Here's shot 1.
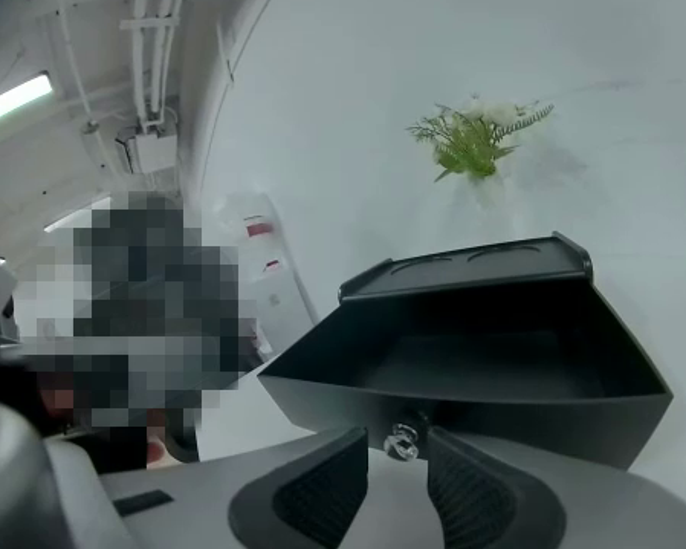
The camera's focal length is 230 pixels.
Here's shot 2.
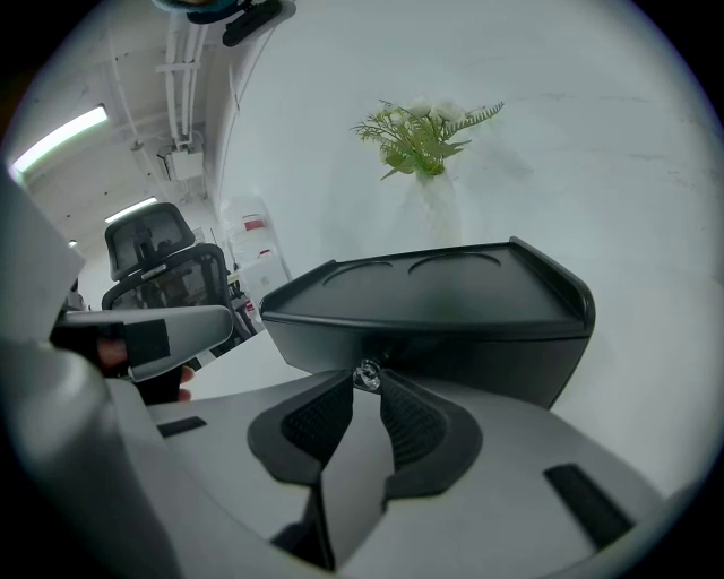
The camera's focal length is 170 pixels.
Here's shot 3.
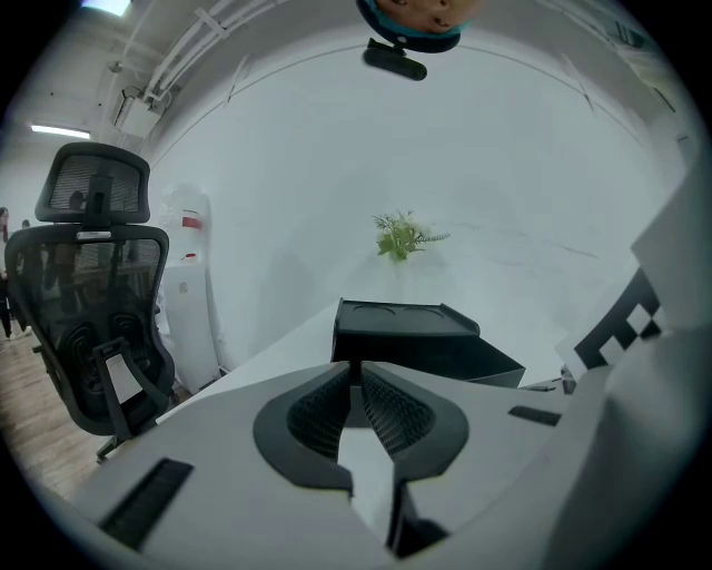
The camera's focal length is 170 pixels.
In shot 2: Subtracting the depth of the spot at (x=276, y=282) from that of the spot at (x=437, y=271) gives -93.6 centimetres.
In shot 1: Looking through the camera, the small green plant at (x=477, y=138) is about 27.7 centimetres away.
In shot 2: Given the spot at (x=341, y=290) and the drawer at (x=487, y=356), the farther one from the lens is the spot at (x=341, y=290).
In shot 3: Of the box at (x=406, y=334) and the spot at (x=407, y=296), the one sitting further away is the spot at (x=407, y=296).
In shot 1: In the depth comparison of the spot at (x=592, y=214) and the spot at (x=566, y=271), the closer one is the spot at (x=566, y=271).
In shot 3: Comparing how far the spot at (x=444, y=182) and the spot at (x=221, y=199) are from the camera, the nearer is the spot at (x=444, y=182).
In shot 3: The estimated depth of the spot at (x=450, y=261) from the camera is 50.4 centimetres.
